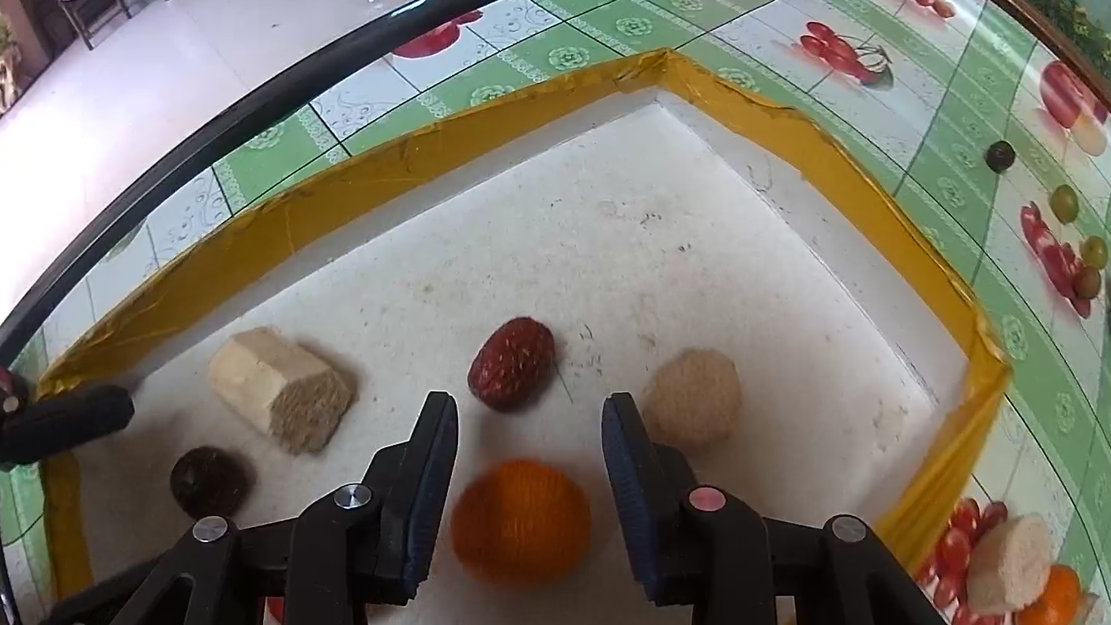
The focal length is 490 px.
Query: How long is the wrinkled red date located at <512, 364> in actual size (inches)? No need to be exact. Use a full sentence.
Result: The overall length of the wrinkled red date located at <512, 364> works out to 1 in.
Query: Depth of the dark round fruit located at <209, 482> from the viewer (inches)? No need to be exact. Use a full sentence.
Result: The dark round fruit located at <209, 482> lies at roughly 5 in from the camera.
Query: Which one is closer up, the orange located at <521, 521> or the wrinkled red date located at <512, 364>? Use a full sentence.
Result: Of the orange located at <521, 521> and the wrinkled red date located at <512, 364>, the one in front from the camera's view is the orange.
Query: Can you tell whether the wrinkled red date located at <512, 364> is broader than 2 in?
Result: no
